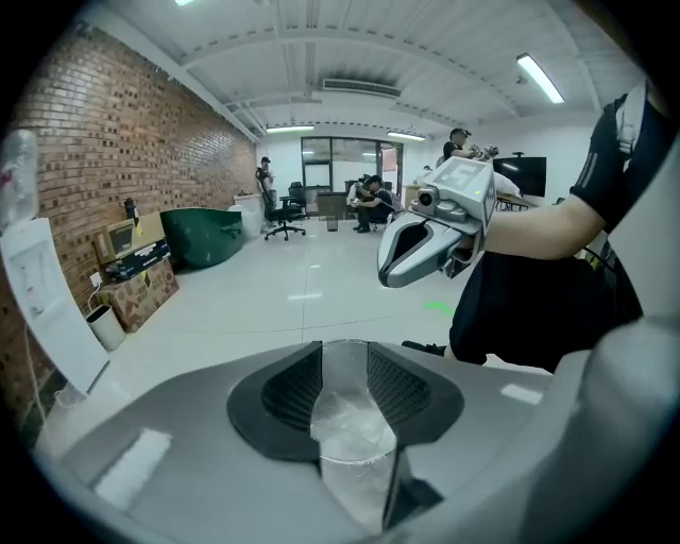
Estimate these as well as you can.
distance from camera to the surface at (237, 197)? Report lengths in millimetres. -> 2742 millimetres.
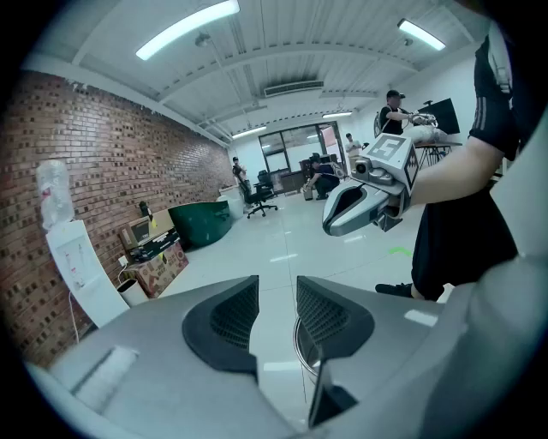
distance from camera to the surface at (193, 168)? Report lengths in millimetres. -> 2369 millimetres.
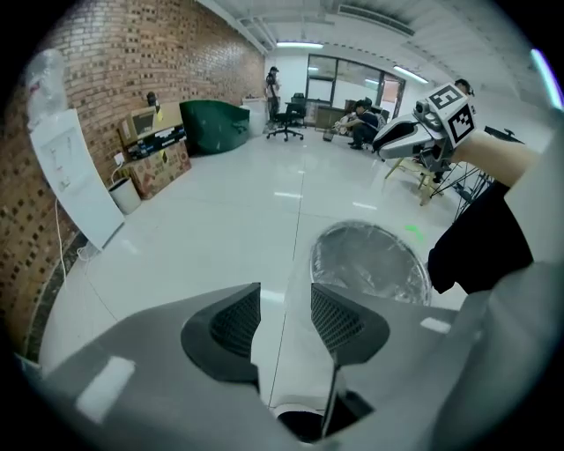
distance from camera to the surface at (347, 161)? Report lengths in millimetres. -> 1511 millimetres.
